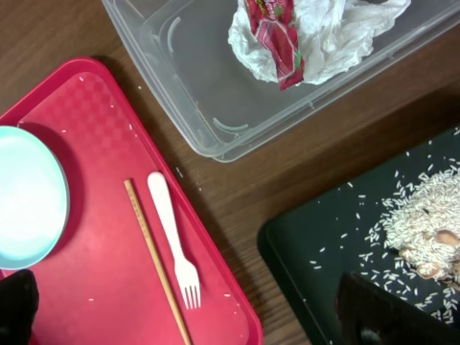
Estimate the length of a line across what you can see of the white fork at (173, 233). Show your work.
True span ~ 16.4 cm
Edge pixels: (155, 171), (196, 307)
Apparent span = sqrt((196 - 155)**2 + (307 - 171)**2) = 142 px
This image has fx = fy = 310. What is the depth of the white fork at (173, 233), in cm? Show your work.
Depth = focal length * true span / apparent span = 310 * 16.4 / 142 = 35.8 cm
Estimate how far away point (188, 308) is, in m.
0.363
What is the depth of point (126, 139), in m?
0.376
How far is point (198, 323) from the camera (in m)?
0.361
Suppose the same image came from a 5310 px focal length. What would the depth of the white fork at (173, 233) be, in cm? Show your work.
Depth = focal length * true span / apparent span = 5310 * 16.4 / 142 = 613.3 cm
